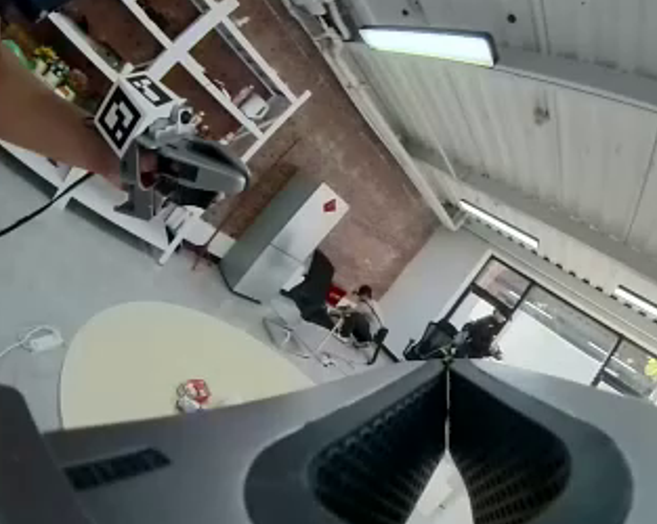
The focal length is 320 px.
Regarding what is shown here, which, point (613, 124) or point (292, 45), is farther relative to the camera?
point (292, 45)

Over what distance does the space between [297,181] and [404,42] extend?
2273 mm

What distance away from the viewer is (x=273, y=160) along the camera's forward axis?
378.4 centimetres

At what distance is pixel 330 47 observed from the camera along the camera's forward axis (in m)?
2.97

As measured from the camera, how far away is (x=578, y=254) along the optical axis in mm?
3406

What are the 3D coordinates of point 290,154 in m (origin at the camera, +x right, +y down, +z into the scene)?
(-0.502, -1.286, 3.834)

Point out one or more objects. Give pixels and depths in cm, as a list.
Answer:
- trash (194, 395): 93.4 cm

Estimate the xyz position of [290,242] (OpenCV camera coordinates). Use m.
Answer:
(-0.437, -0.226, 3.813)

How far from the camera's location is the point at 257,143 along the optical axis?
291.1cm

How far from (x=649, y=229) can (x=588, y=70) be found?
1.71 m

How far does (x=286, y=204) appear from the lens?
3.82 metres

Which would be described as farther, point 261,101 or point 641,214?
point 261,101

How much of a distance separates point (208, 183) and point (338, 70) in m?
3.45

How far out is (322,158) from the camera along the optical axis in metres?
4.05

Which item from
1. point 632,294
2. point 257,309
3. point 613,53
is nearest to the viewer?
point 613,53

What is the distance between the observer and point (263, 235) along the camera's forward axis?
3.85 metres

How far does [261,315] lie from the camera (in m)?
3.94

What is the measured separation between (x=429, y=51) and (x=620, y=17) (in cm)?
121.9
